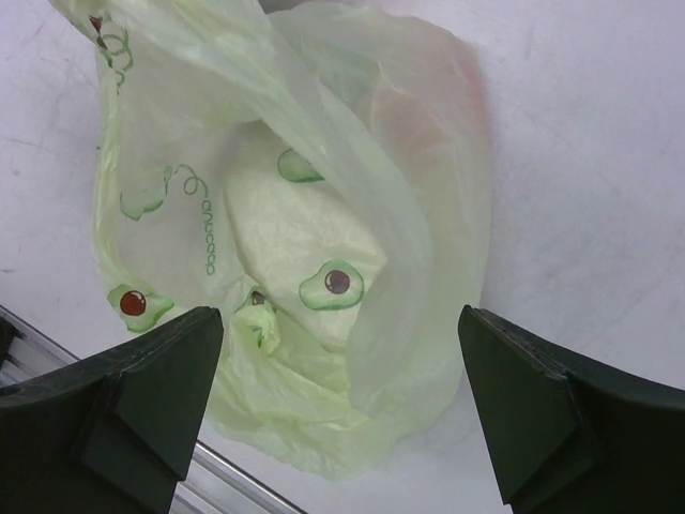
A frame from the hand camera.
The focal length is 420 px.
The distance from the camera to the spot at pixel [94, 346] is 0.429 m.
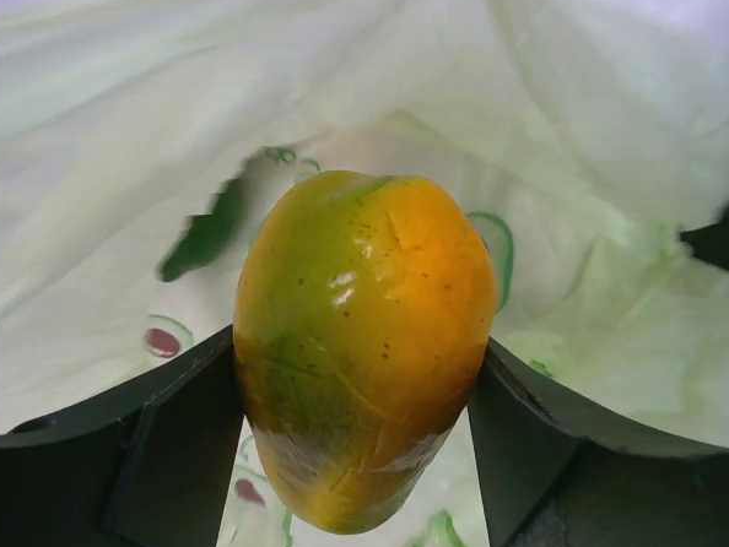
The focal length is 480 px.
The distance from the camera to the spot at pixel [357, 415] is 0.100 m.
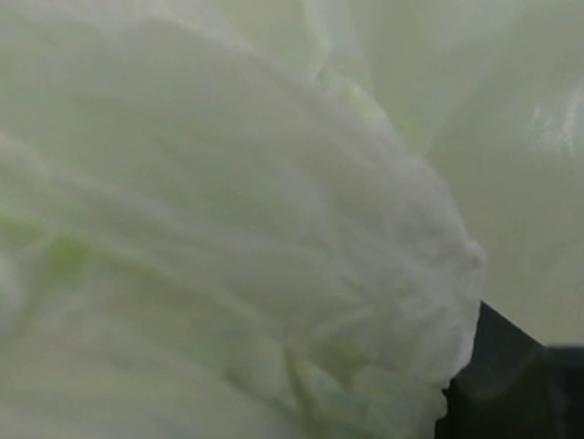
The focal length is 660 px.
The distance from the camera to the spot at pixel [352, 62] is 0.188 m.
